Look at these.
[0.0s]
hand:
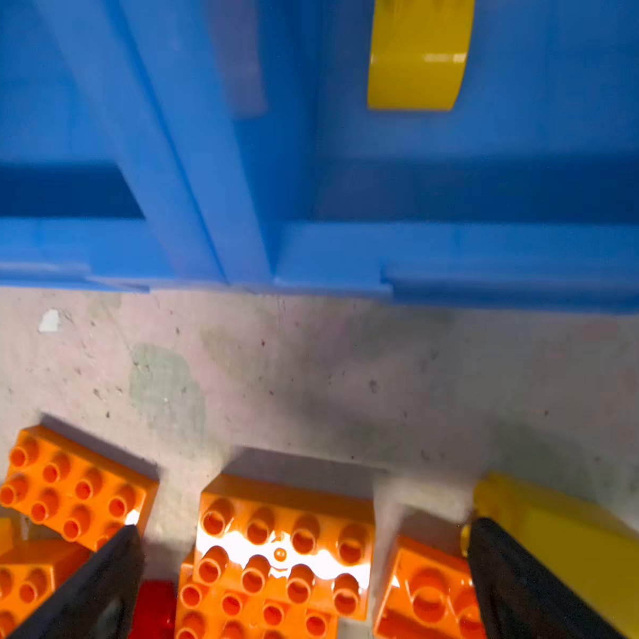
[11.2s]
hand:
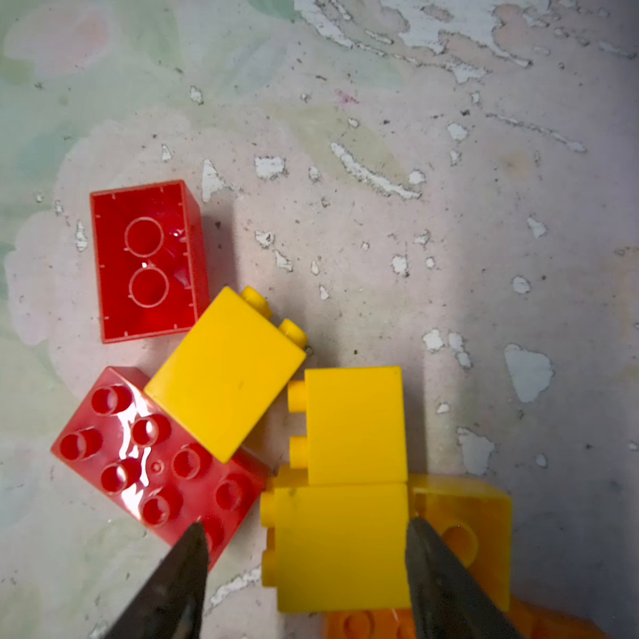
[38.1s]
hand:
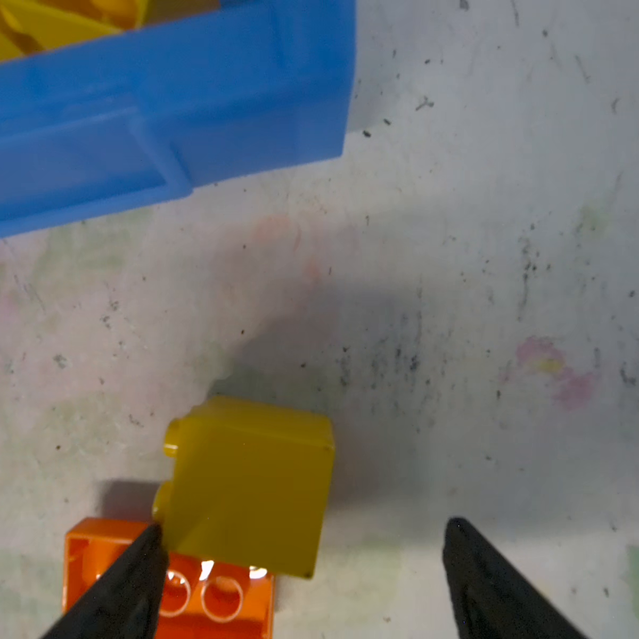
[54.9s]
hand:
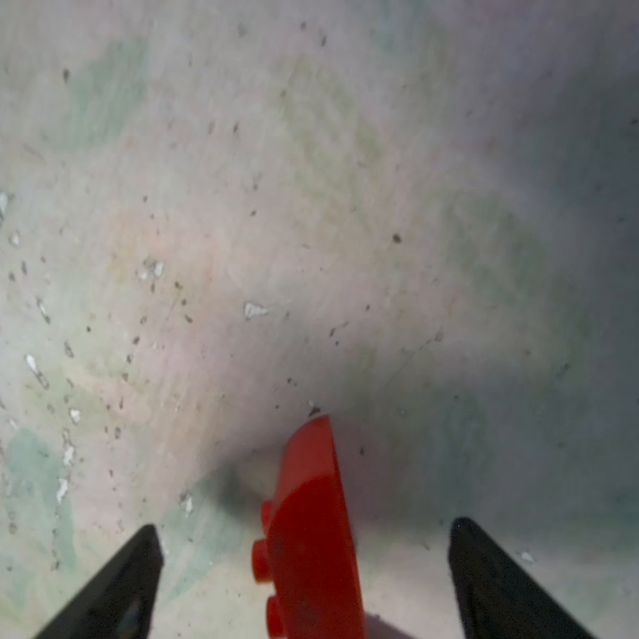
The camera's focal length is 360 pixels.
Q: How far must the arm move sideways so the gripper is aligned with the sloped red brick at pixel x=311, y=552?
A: 0.3 cm right or so.
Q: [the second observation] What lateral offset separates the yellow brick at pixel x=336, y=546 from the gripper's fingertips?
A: Roughly 1.1 cm right.
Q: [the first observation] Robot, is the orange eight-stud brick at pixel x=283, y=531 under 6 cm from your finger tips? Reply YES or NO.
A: YES
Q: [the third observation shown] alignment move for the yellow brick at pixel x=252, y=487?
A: Shift 1.2 cm left and 1.4 cm up.
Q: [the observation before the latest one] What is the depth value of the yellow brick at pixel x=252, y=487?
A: It's 9.1 cm away.
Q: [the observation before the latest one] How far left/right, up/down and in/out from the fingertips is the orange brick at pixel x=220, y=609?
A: The move is 2.4 cm left, 3.1 cm down and 0.1 cm back.
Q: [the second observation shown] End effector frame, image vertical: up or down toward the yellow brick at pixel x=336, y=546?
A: Shift down, then it points at the yellow brick at pixel x=336, y=546.
